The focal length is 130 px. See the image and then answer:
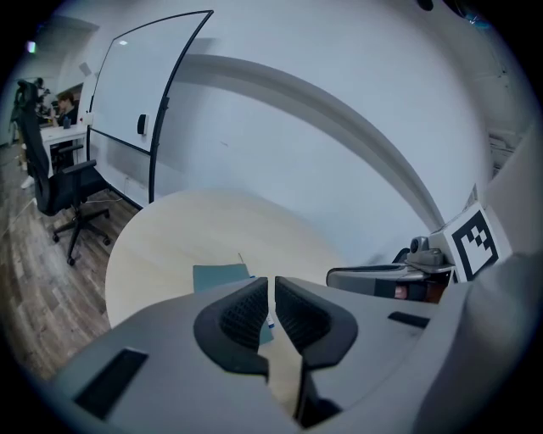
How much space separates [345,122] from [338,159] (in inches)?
10.80

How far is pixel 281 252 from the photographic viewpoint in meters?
0.545

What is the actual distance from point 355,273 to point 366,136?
1.073m

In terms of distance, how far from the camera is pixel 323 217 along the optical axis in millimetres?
1015

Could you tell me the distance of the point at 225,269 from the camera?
0.350 meters

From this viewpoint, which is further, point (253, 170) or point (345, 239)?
point (345, 239)

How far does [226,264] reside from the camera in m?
0.379

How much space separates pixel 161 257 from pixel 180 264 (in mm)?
62

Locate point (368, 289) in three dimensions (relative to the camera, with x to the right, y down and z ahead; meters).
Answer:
(0.092, 0.070, 0.094)

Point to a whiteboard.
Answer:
(140,111)

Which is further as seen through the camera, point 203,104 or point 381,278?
point 203,104

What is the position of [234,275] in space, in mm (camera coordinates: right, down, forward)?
(-105, 176, 343)

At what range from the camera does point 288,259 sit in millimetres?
524

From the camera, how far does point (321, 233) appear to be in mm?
1079

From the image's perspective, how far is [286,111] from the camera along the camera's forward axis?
71.6cm

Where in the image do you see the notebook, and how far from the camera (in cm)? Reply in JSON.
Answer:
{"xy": [218, 276], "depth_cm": 32.0}

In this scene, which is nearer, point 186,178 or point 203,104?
point 203,104

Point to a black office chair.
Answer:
(64, 182)

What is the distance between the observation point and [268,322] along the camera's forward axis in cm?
28.4

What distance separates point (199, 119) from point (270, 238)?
0.998 m
